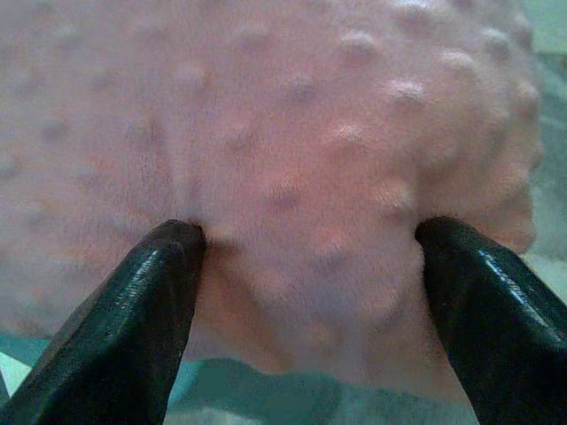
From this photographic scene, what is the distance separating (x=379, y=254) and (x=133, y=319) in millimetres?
55

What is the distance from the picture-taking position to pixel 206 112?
95mm

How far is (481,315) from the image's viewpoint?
7.1 centimetres

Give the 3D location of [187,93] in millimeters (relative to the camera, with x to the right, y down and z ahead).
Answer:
(-26, -31, 96)

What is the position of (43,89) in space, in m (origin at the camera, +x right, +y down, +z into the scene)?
(-0.073, -0.036, 0.108)

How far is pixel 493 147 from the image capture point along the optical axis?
97 millimetres

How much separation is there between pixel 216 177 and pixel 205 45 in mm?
35

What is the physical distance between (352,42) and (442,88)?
0.026 metres

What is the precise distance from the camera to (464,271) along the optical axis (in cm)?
7.7

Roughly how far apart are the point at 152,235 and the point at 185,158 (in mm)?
25

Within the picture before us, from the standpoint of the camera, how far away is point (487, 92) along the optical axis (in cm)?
9.6

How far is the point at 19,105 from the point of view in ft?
0.357

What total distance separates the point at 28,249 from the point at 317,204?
0.273 ft

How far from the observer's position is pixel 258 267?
91 mm

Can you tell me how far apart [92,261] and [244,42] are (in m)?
0.073

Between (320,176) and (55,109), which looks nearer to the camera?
(320,176)

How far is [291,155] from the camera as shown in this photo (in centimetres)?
8.8

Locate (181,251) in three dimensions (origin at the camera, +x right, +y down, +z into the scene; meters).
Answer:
(-0.023, 0.009, 0.080)

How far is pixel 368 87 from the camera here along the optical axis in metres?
0.087
